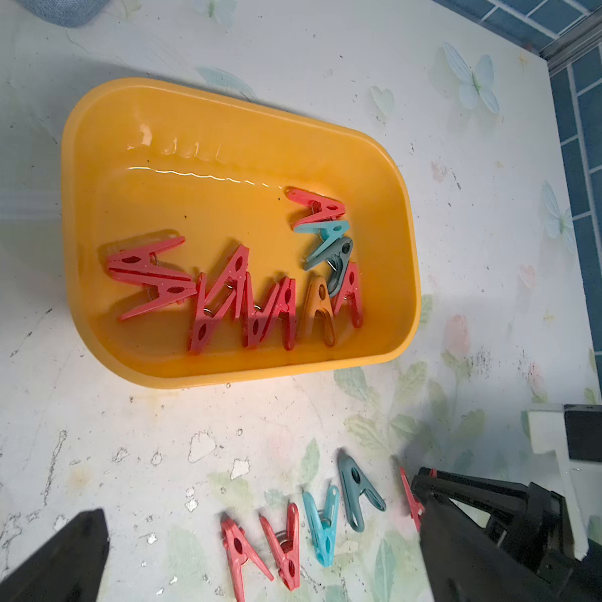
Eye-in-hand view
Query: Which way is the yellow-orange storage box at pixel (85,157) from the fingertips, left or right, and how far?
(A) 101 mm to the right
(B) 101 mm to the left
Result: B
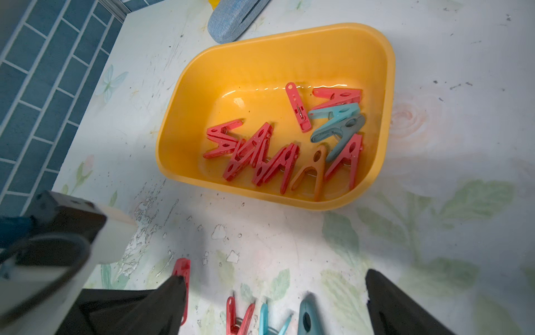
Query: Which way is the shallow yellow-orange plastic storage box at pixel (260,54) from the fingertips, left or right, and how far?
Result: 13 mm to the left
